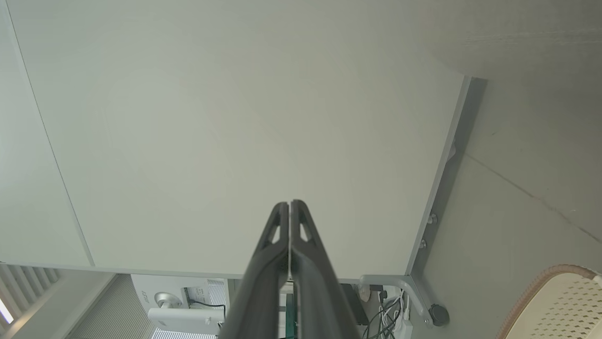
Q1. Report the depth value at the surface at (230,169). I need it in mm. Just the number.
A1. 689

Q2. Which is farther away in this picture, the surface at (44,213) or the surface at (442,73)?
A2. surface at (44,213)

Q3. which is nearer, the surface at (351,164) or the surface at (173,87)
A3. surface at (173,87)

